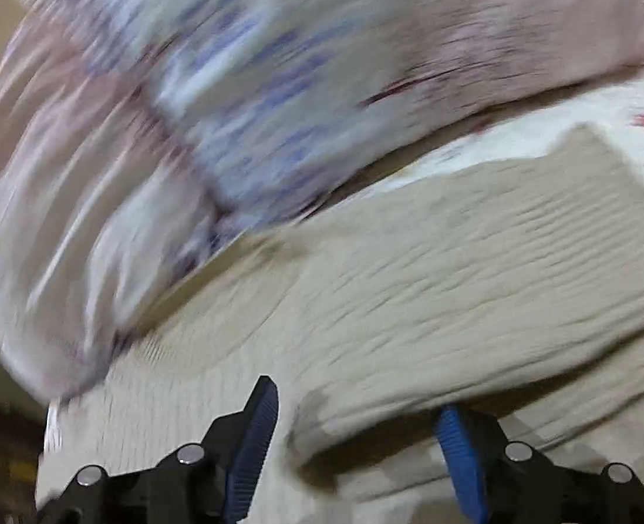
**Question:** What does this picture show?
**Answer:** A robot gripper with two black and blue fingers is held over a piece of ribbed fabric, with bunched-up patterned cloth behind it.

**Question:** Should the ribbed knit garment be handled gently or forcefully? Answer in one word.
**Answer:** Gently

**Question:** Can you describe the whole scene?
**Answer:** A beige ribbed knit garment lies partly folded over itself on a light surface with some red marks. Behind it is a puffy, wrinkled heap of cloth in pale pink and white with purple-blue patterning. Two black gripper fingers with blue ridged pads reach in from the bottom edge.

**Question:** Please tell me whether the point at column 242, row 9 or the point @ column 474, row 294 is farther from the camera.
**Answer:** point at column 242, row 9

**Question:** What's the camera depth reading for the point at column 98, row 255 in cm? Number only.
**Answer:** 27.3

